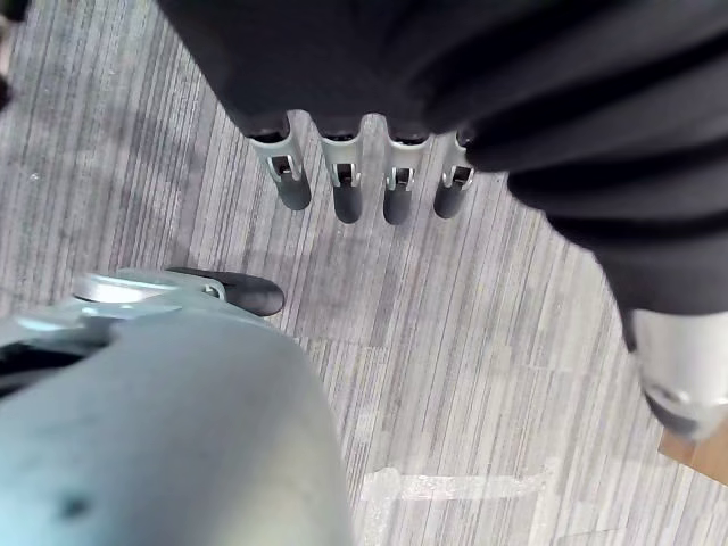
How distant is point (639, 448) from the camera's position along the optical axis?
1.074 m

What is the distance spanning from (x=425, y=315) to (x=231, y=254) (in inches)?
14.45

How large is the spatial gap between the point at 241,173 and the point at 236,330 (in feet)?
1.478

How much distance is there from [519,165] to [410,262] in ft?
1.953

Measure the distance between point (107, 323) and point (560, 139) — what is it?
6.82 inches

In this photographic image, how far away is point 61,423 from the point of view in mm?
97

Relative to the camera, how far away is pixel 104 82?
47.7 centimetres

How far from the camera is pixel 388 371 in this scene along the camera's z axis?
67.9cm

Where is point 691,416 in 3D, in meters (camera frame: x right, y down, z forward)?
(0.109, 0.042, 0.120)

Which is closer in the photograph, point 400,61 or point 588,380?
point 400,61

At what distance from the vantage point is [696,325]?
94mm

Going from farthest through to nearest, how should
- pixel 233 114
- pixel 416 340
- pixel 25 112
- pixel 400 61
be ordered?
pixel 416 340
pixel 25 112
pixel 233 114
pixel 400 61

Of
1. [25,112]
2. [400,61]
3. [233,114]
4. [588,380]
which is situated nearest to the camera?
[400,61]

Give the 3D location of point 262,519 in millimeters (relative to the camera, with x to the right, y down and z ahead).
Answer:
(-33, 67, 106)

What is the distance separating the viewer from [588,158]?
0.061 metres

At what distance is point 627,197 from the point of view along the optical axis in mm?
60

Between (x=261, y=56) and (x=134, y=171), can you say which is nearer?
(x=261, y=56)

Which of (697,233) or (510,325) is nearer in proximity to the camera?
(697,233)

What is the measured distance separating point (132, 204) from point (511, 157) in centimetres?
57.9

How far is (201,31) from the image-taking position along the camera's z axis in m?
0.069

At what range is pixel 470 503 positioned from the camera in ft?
2.652

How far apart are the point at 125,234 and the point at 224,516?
53.4cm

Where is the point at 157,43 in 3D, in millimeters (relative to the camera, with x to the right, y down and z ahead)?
(-297, -348, 492)
